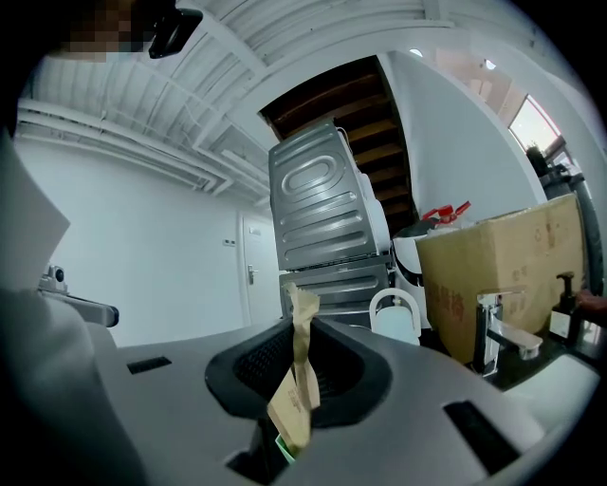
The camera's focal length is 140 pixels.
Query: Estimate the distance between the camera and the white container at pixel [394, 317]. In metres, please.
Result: 0.205
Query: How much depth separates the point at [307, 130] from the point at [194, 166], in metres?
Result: 0.659
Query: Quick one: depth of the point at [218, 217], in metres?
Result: 1.959
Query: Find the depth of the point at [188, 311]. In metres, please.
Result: 1.322
